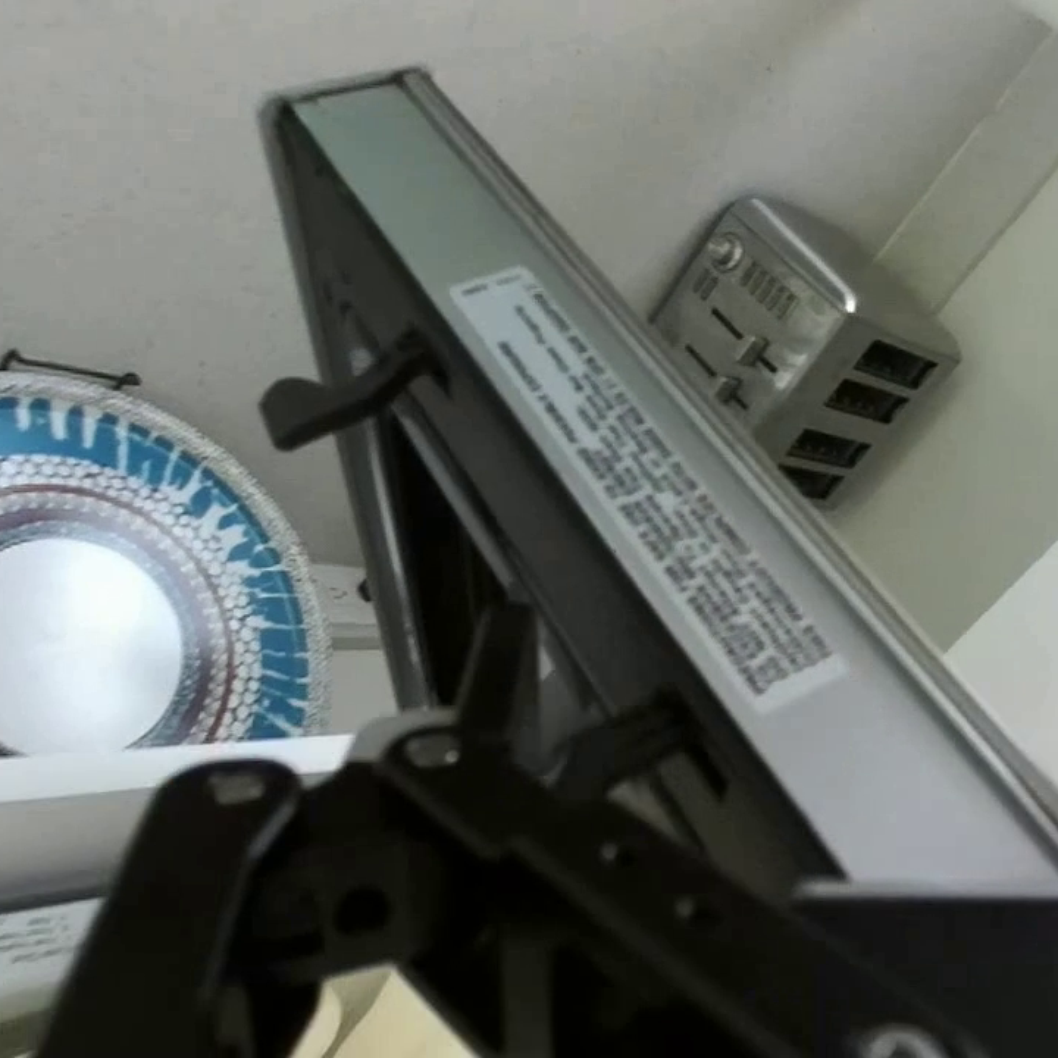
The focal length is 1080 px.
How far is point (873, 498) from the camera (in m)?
1.27
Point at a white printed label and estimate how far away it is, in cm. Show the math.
Location: (9, 949)
Opposite edges: (21, 912), (32, 983)
Apparent size = √((32 − 21)² + (983 − 912)²) = 72 px
True size ≈ 2.5 cm
Distance = focal length × true size / apparent size = 1080 × 2.5 / 72 = 37.5 cm
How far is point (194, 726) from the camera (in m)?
0.84
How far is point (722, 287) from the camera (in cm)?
108.4
